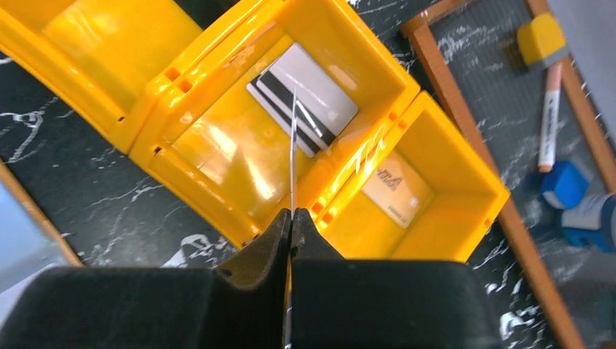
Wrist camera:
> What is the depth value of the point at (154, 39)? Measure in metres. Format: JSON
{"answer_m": 0.249}
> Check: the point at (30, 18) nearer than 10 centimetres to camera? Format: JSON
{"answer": false}
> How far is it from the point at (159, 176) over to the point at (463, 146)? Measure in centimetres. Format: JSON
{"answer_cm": 22.8}
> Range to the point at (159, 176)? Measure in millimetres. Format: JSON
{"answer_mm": 218}
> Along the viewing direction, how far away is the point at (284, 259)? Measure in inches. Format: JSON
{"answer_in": 3.6}
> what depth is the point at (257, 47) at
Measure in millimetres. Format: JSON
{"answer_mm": 239}
